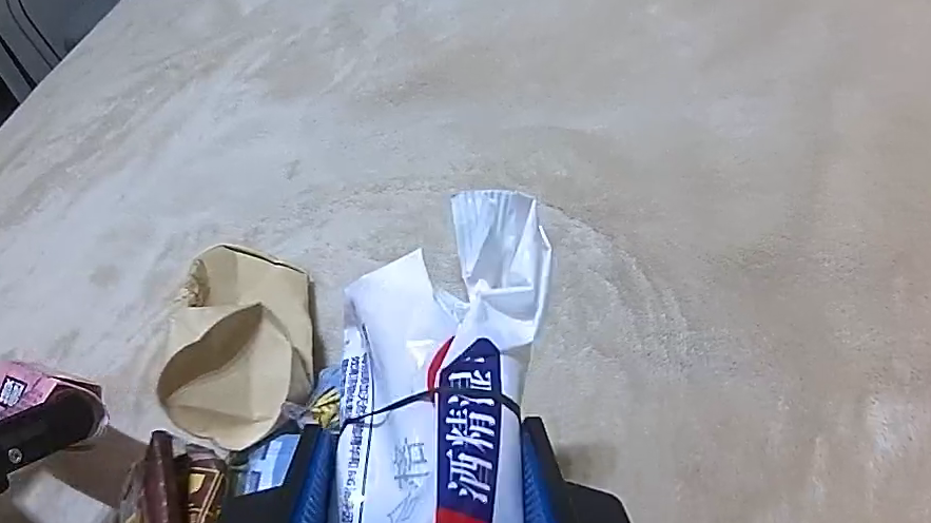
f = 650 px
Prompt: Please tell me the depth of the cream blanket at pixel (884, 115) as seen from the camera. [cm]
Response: roughly 21.4 cm

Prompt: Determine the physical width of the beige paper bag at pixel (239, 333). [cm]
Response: roughly 5.3 cm

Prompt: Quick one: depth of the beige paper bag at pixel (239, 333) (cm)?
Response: roughly 21.8 cm

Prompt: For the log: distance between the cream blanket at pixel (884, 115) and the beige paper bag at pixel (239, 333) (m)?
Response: roughly 0.273 m

